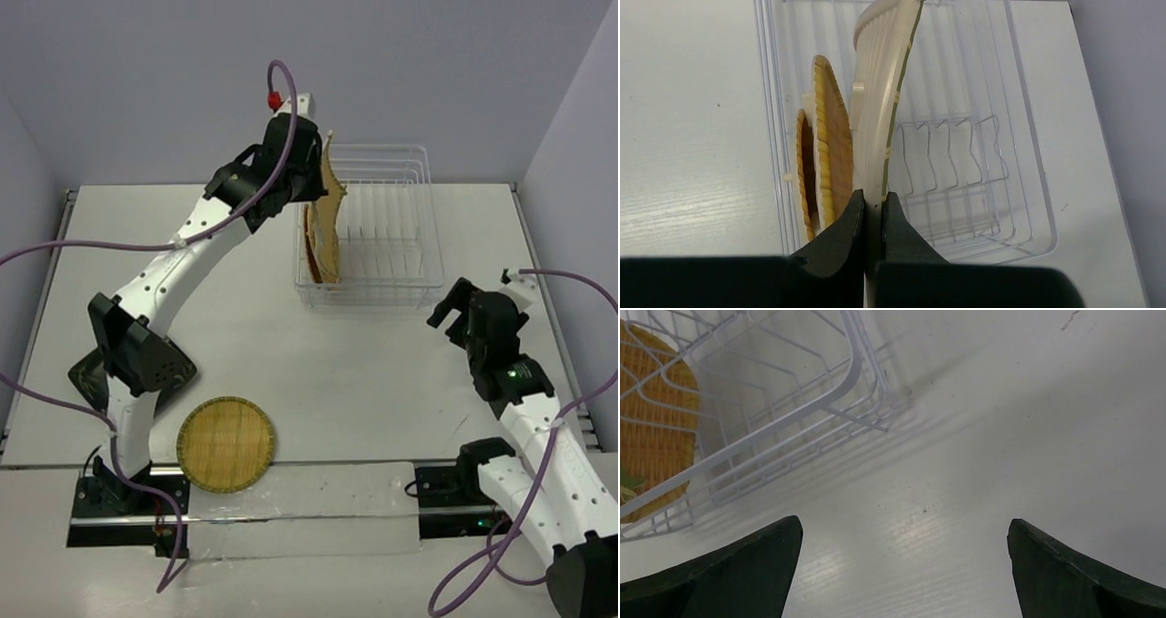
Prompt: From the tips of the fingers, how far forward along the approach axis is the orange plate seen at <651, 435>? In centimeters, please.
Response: 14.6 cm

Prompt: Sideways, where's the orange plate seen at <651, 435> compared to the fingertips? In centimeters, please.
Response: Left: 22.2 cm

